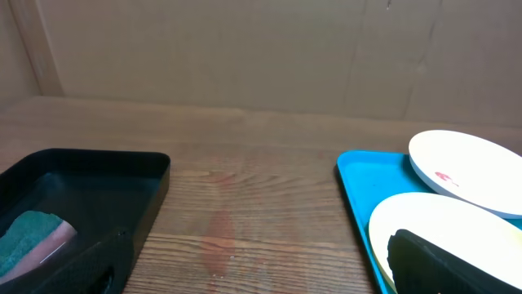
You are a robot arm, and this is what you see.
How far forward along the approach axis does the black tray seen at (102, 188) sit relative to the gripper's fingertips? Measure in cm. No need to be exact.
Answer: 22
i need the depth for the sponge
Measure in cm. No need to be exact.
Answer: 25
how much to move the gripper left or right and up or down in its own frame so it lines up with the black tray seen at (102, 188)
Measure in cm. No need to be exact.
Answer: 21 to the left, 13 down
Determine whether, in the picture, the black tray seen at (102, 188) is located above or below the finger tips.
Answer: above
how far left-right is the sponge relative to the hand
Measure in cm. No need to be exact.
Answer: 22 to the left
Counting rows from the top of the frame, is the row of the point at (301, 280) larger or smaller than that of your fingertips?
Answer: larger
